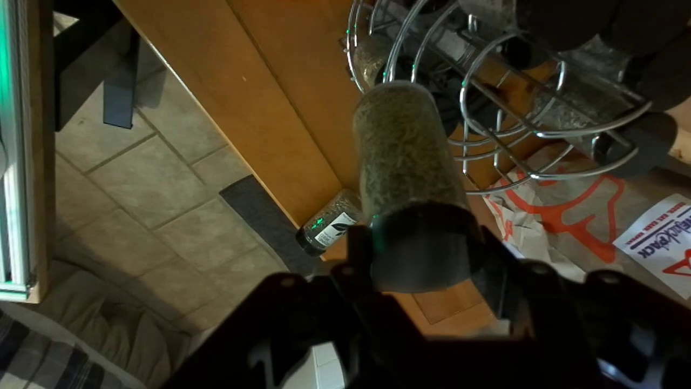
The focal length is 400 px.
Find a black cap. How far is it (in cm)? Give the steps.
Position in the image: (425, 238)
Endpoints: (373, 247), (479, 247)
Apparent size = 479 - 373 = 106 px
Physical size ~ 4.0 cm
Depth = focal length * physical size / apparent size = 400 * 4.0 / 106 = 15.1 cm
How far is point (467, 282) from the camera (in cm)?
67.6
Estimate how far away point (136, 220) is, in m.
1.578
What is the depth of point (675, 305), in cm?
10.5
